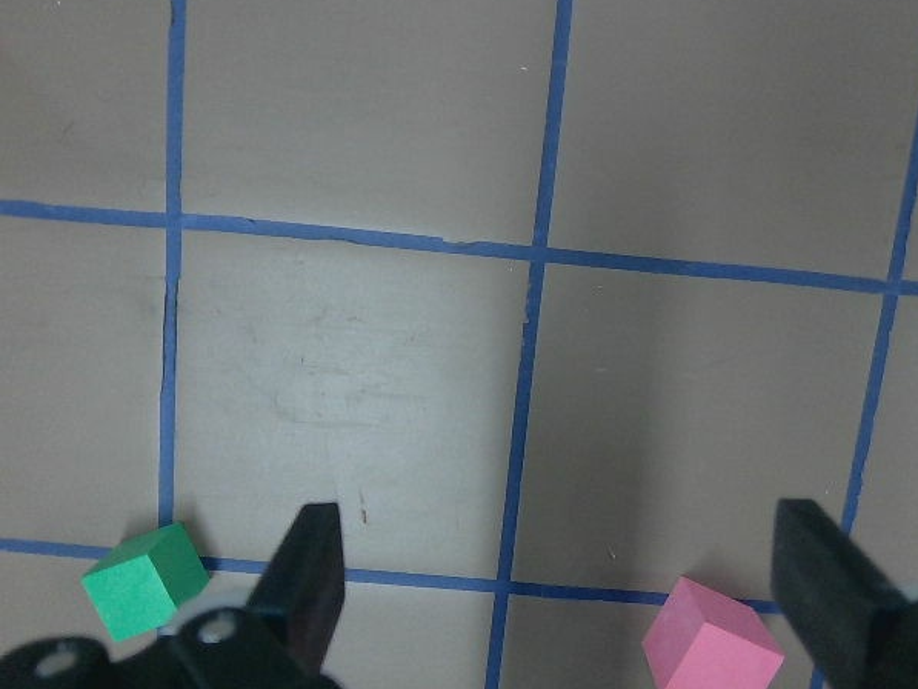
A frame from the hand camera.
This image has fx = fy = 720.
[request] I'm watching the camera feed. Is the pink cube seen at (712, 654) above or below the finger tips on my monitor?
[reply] below
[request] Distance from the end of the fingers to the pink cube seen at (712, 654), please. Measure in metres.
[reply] 0.364
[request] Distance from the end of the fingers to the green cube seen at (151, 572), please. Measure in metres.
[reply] 0.386
